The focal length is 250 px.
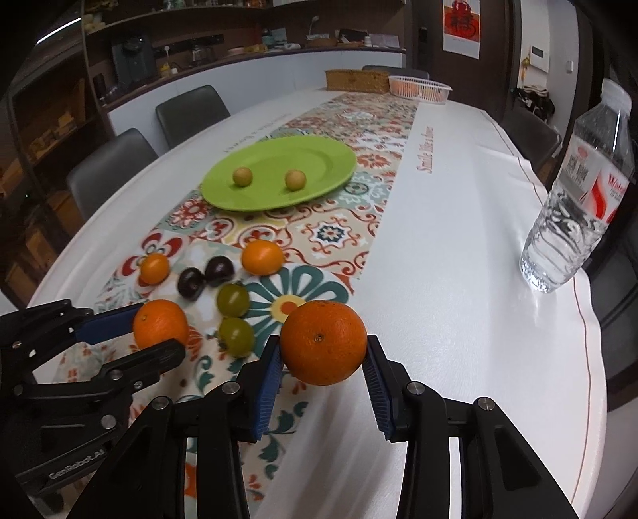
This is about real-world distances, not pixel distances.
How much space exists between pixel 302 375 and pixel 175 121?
3.969 feet

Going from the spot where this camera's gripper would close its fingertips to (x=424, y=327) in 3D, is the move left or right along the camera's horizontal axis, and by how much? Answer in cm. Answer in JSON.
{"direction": "right", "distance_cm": 7.6}

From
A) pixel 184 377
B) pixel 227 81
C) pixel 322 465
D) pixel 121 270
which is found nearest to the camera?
pixel 322 465

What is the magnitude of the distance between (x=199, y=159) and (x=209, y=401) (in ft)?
1.644

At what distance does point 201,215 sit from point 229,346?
206 mm

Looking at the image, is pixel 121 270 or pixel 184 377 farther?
pixel 121 270

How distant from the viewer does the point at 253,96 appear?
1.255 meters

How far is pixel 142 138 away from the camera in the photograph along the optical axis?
65.8cm

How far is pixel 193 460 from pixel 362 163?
39.6cm

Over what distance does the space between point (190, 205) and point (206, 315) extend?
19.8cm

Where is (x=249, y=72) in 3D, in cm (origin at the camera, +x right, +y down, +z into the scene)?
(-46.9, -129.6, 113.1)

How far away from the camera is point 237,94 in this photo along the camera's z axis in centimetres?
112.8

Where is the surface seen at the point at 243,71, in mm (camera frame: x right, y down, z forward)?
(-495, -1270, 1087)

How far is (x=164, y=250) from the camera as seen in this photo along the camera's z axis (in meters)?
0.249

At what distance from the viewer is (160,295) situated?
207mm

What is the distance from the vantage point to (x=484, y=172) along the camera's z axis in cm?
32.7

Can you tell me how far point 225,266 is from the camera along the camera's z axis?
0.657 feet

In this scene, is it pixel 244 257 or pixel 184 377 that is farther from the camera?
pixel 244 257

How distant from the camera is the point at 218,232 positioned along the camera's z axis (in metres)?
0.257

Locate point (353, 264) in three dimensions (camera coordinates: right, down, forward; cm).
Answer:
(2.7, -0.9, 21.4)

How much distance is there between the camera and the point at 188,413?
6.4cm

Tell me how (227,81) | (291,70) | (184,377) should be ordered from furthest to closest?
(291,70)
(227,81)
(184,377)

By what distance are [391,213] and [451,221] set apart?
7.1cm

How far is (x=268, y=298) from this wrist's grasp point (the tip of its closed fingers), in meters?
0.084

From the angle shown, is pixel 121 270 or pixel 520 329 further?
pixel 121 270

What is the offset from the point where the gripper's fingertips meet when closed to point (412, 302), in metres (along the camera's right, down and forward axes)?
(0.070, -0.014, 0.058)

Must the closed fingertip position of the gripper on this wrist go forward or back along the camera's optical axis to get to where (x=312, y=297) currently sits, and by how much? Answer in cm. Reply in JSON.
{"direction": "forward", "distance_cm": 6.7}
